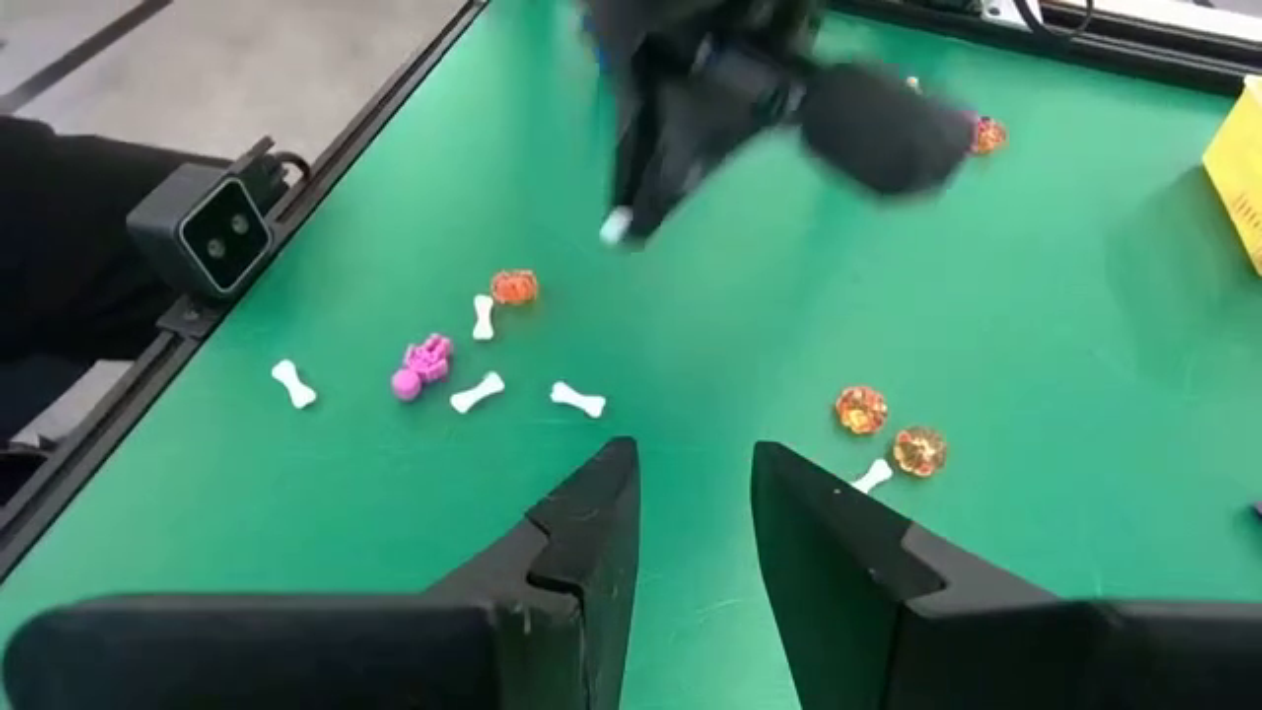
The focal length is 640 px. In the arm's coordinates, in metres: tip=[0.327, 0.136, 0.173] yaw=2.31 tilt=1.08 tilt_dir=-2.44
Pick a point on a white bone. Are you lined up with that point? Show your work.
White bone: pixel (488, 387)
Spot straight below the gripper: (636, 702)
Gap right in the image ≈ -0.073 m
Gap up in the image ≈ 0.130 m
Image right, in the arm's axes = (cos(yaw), sin(yaw)) = (cos(2.31), sin(2.31)) = (-0.674, 0.739)
Image up, in the arm's axes = (-sin(yaw), cos(yaw)) = (-0.739, -0.674)
Move = gap right · image right + gap up · image up = -0.073 · (-0.674, 0.739) + 0.130 · (-0.739, -0.674) = (-0.047, -0.142) m
New position = tip + move = (0.327, 0.136) + (-0.047, -0.142) = (0.280, -0.006) m
Distance to move = √((-0.047)² + (-0.142)²) = 0.150 m
Lined up (within 0.02 m)? 0.150 ≥ 0.02, so no
